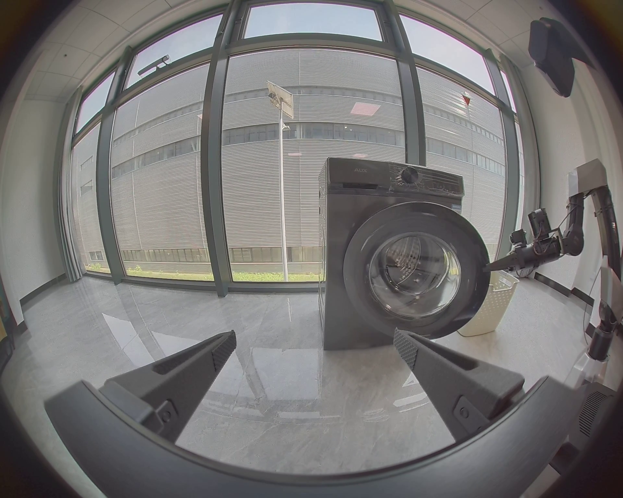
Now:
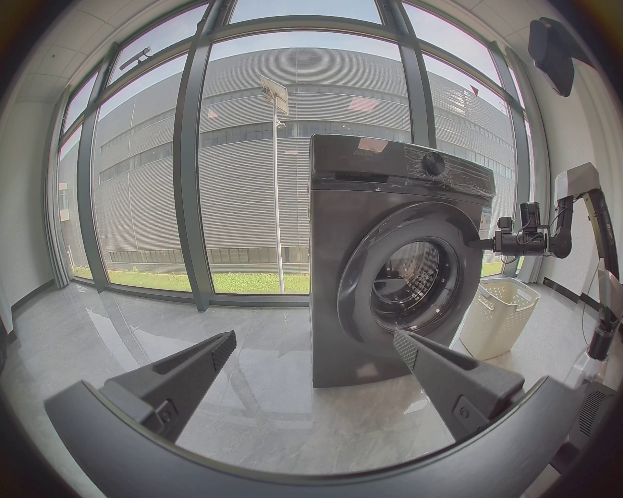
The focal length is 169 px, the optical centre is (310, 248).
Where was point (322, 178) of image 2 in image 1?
[333, 187]
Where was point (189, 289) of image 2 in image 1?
[209, 278]
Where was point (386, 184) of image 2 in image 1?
[376, 190]
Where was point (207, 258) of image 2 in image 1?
[227, 249]
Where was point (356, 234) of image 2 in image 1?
[356, 223]
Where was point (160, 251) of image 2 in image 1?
[182, 244]
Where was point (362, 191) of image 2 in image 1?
[360, 195]
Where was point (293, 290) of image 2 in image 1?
[302, 278]
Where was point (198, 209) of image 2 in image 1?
[221, 207]
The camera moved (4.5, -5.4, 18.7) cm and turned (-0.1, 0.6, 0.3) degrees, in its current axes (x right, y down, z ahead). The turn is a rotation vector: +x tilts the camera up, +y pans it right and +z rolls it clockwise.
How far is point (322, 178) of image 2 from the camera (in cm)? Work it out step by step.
Same point in image 1: (333, 187)
Lens distortion: small
Without the rotation = (333, 187) rotated by (0.1, -0.6, -0.3) degrees = (331, 187)
Shift in x = 331 − 322 = 9 px, too small to triangulate
Estimated depth ≈ 32.9 cm
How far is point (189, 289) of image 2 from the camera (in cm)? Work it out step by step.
Same point in image 1: (209, 278)
Lens distortion: too large to triangulate
Estimated depth ≈ 110.3 cm
